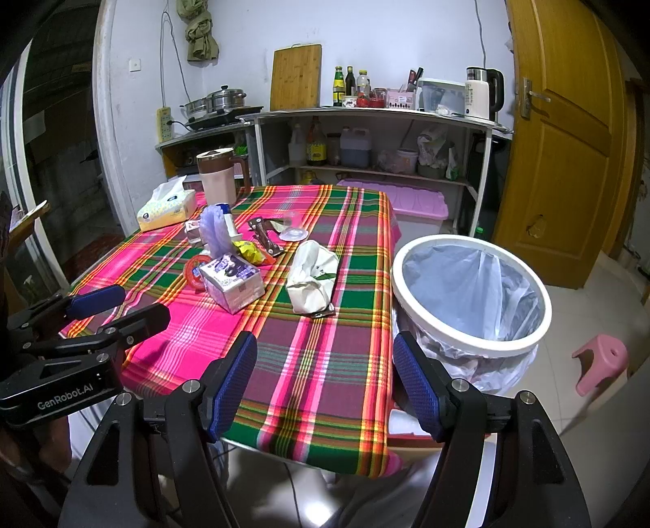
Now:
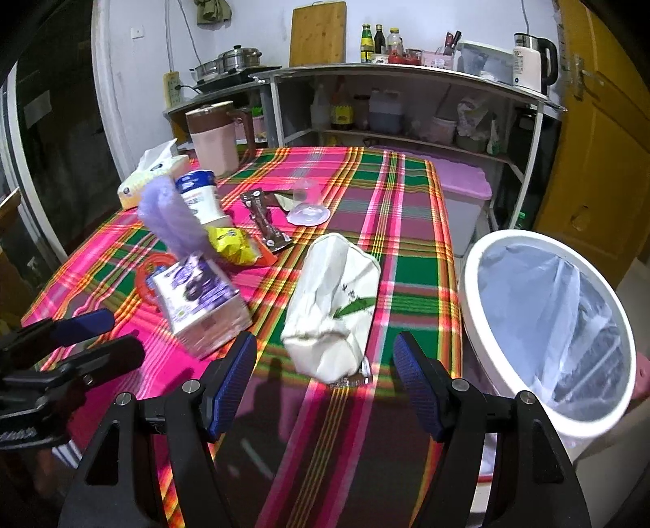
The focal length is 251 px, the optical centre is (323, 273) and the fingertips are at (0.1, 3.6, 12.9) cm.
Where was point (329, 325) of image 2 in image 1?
[310, 278]
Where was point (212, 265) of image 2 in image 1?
[240, 259]
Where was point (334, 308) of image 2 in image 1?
[312, 275]
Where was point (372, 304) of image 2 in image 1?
[333, 277]
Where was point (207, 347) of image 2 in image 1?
[238, 305]
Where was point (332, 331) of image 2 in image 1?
[312, 281]
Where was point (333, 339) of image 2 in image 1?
[312, 287]
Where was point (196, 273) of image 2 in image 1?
[230, 264]
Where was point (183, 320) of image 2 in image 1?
[228, 285]
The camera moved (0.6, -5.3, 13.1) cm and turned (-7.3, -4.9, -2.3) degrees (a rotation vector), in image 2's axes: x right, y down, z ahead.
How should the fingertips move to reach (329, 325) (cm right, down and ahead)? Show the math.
In image 1: (310, 278)
Lens distortion: small
With the camera's turn undone = (310, 278) rotated by (7.3, 4.9, 2.3) degrees = (332, 246)
Disparity in y = 246 - 325 = -79 px
Pixels from centre = 246 - 273 = -27 px
Depth = (focal length · move down - pixels from centre · move ahead) / disparity = (251 · (-5.3) - (-27) · 13.1) / (-79) = (-1330.3 - (-353.7)) / (-79) = -976.6 / (-79) = 12.4 cm
Right of the camera = (x - centre x) · depth / focal length = (329 - 323) · 12.4 / 251 = 0.3 cm
Down from the camera = (y - centre y) · depth / focal length = (325 - 273) · 12.4 / 251 = 2.6 cm
From the fingertips = (right, down, depth) - fingertips = (0.3, 2.6, 12.4) - (0.1, 3.6, 12.9) = (0.2, -1.0, -0.5) cm
Between the fingers? maybe
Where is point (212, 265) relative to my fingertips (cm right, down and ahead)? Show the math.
In image 1: (240, 259)
Lens distortion: too large to triangulate
Estimated depth ≈ 17.0 cm
Right of the camera ≈ -8.1 cm
Down from the camera ≈ -0.6 cm
From the fingertips = (right, down, depth) - fingertips = (-8.1, -0.6, 17.0) - (0.1, 3.6, 12.9) = (-8.2, -4.2, 4.1) cm
Between the fingers? no
